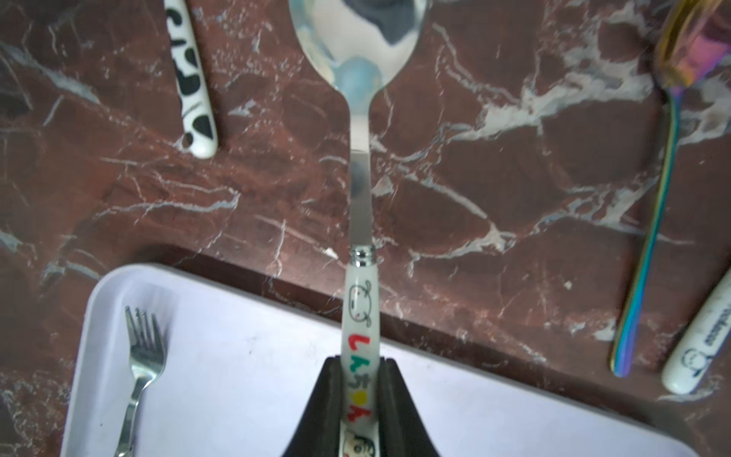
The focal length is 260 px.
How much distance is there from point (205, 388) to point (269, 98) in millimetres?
175

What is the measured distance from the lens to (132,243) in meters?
0.162

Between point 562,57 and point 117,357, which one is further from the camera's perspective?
point 117,357

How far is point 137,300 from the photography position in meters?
0.161

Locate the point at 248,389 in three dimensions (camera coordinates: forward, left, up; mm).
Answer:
(165, 72, -99)

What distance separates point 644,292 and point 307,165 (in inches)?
8.46

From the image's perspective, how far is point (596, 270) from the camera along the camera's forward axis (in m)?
0.154

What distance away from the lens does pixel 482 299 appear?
0.518 ft

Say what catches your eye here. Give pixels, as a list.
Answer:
- spoon (358, 178)

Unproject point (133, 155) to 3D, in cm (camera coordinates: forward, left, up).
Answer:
(15.6, 13.8, 3.9)

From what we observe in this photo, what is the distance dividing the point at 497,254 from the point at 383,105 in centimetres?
10.7

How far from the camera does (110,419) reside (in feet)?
0.560

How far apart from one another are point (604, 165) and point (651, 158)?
0.026 meters

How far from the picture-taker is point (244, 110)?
0.151 metres

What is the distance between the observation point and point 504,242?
0.154 meters

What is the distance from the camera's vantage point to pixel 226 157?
0.154 metres

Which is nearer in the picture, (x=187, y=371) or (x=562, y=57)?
(x=562, y=57)

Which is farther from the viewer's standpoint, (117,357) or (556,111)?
(117,357)
